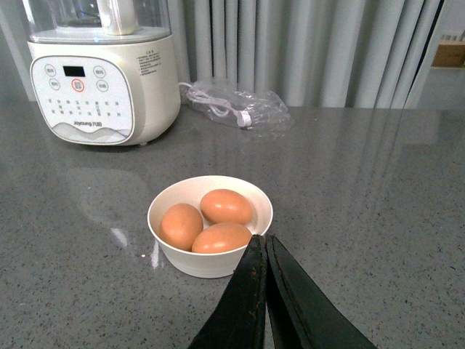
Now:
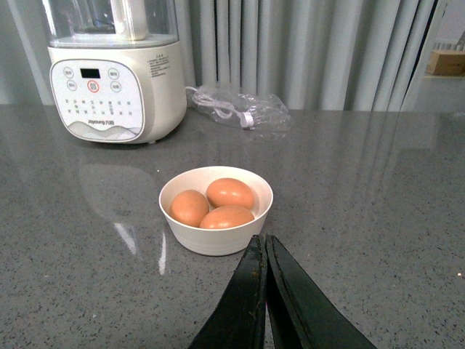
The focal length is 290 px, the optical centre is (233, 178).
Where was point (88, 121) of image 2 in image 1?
[73, 123]
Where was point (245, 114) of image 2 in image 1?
[243, 113]
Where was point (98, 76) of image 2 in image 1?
[83, 74]
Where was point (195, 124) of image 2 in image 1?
[190, 122]
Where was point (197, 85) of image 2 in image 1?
[191, 80]
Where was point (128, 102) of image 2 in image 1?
[117, 103]
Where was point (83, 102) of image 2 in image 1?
[68, 102]
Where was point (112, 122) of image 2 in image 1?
[99, 124]
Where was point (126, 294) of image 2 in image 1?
[110, 326]
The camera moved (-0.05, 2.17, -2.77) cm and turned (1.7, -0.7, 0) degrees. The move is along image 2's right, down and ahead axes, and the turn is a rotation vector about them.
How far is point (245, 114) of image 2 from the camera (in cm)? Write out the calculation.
Match in image 1: (243, 113)
Lens distortion: small
Corrected for the turn = (243, 113) rotated by (-1.7, 0.7, 0) degrees = (246, 122)
Disparity in y = 122 - 114 = 8 px, too small to triangulate
Estimated depth ≈ 59.7 cm
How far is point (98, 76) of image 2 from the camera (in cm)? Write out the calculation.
Match in image 1: (83, 74)
Lens distortion: small
Corrected for the turn = (83, 74) rotated by (-1.7, 0.7, 0) degrees = (89, 84)
Disparity in x = 89 - 98 = -9 px, too small to triangulate
Estimated depth ≈ 43.6 cm
